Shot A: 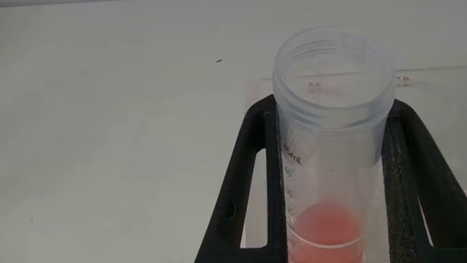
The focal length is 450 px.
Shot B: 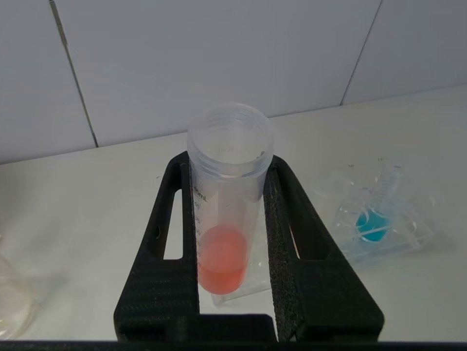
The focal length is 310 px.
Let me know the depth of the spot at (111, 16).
about 12.7 in
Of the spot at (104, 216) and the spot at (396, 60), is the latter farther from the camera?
yep
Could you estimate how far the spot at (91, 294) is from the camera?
about 12.0 in
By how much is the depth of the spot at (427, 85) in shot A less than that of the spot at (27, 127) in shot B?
4.3 in
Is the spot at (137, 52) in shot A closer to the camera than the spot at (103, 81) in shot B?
yep
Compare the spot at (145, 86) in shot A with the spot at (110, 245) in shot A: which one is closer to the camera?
the spot at (110, 245) in shot A
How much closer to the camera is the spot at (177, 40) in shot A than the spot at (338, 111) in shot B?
8.8 in
